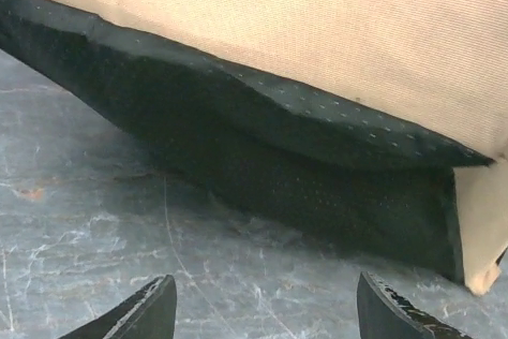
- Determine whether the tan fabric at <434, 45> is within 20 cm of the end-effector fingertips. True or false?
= True
